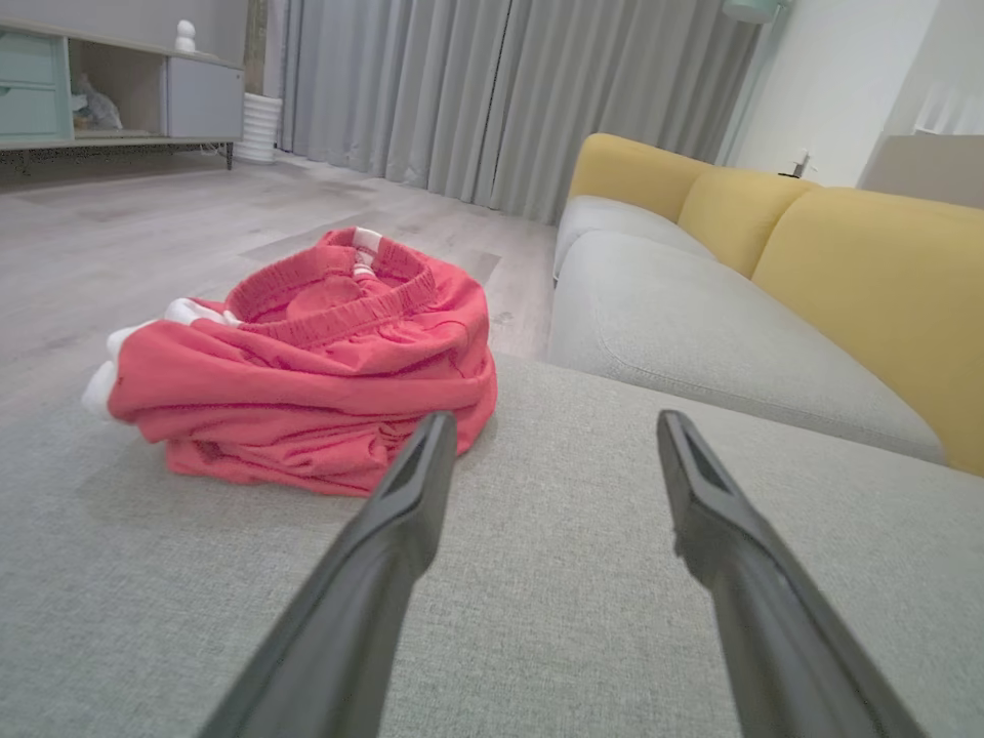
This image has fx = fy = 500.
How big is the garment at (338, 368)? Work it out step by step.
True size ≈ 19.4 cm
Edge pixels: (165, 446), (486, 302)
Size in the image = √((486 - 165)² + (446 - 302)²) = 352 px
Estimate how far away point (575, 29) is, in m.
3.173
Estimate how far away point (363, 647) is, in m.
0.062
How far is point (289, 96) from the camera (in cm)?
334.1
